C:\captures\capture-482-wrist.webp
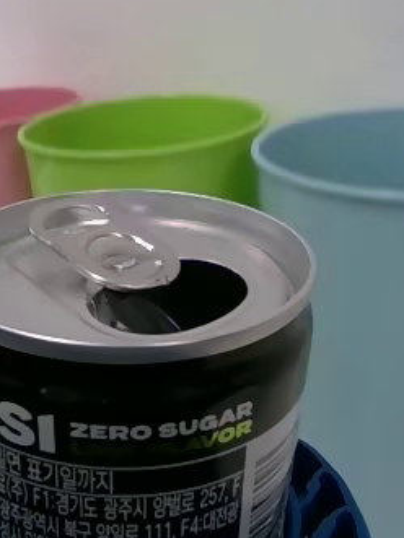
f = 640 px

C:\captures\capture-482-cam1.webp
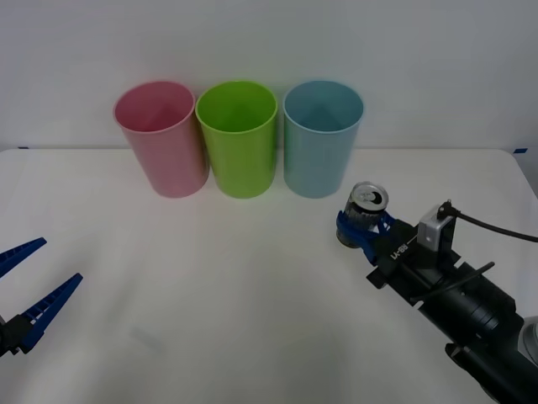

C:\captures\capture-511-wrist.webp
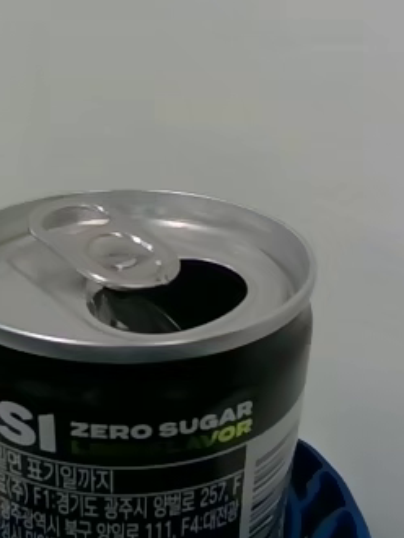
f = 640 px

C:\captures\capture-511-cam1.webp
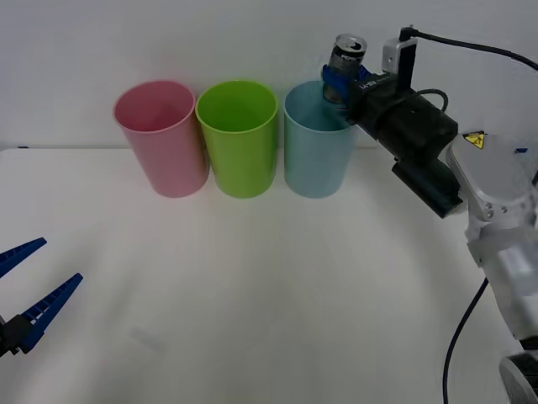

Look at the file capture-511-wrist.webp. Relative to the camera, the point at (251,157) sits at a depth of 218 mm.
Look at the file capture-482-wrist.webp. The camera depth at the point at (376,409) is 324 mm.
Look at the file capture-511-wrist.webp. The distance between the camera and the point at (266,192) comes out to 221 mm.
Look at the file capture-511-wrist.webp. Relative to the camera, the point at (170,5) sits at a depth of 210 mm.
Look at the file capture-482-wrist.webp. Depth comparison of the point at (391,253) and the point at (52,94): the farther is the point at (52,94).
